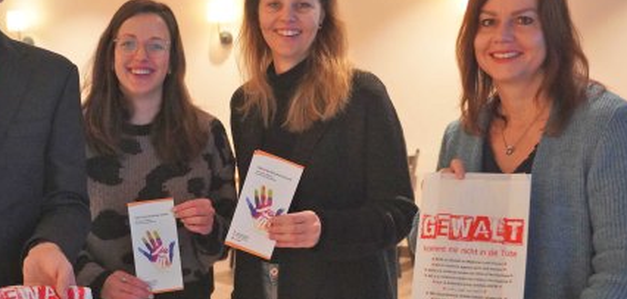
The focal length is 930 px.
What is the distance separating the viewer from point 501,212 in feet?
5.44

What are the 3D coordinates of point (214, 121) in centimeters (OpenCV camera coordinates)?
(-25, -7, 235)

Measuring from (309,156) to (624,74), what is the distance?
571 centimetres

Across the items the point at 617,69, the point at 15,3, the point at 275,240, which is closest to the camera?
the point at 275,240

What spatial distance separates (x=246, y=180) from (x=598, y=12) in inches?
232

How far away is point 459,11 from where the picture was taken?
26.1 ft

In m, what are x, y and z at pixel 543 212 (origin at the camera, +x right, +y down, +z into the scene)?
(0.41, 0.11, 1.70)

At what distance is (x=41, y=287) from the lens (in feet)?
5.23

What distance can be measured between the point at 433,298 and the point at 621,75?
6178 mm

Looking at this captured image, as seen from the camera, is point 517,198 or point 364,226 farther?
point 364,226

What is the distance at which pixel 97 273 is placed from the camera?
2121 millimetres

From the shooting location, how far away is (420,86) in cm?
814

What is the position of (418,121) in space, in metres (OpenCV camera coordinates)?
(0.90, -0.24, 8.16)

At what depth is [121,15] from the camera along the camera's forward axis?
2.28 meters

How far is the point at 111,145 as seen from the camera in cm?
220

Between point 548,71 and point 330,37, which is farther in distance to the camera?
point 330,37

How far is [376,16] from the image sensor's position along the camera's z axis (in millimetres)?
8231

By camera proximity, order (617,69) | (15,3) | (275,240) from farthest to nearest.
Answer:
1. (15,3)
2. (617,69)
3. (275,240)

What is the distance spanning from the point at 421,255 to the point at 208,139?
79cm

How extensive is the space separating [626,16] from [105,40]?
585 centimetres

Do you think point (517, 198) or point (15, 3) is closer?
point (517, 198)

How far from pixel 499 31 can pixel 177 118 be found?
2.78ft

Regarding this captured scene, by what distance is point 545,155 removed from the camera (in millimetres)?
1709
